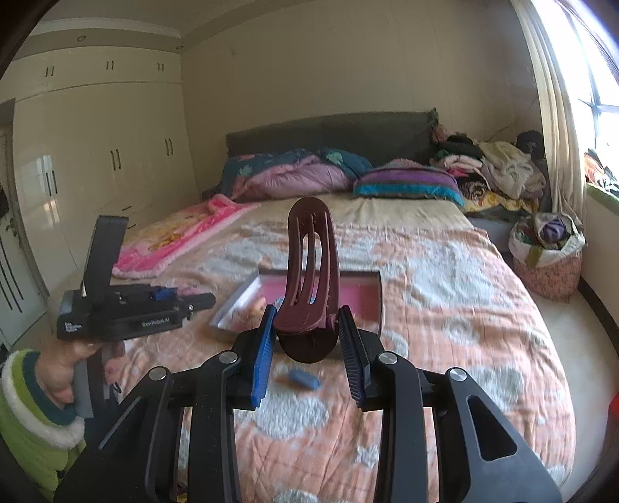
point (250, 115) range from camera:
2311 mm
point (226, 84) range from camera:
2205 mm
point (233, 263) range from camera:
718 mm
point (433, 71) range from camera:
1522 mm
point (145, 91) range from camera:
1816 mm
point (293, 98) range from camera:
2121 mm
